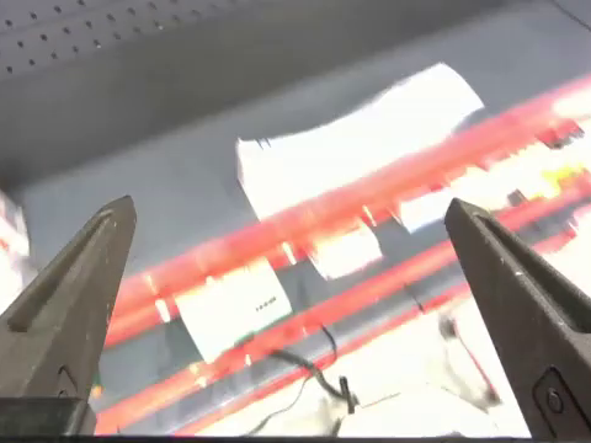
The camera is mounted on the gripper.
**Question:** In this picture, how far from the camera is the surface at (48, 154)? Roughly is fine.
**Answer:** approximately 38 cm

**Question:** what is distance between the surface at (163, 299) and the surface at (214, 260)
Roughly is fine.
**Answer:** approximately 5 cm

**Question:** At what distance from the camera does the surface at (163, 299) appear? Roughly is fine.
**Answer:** approximately 32 cm

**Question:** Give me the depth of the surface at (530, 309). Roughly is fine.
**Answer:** approximately 9 cm

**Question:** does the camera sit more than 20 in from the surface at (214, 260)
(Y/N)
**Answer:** N

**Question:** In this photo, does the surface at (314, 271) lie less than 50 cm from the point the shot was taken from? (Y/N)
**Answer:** Y

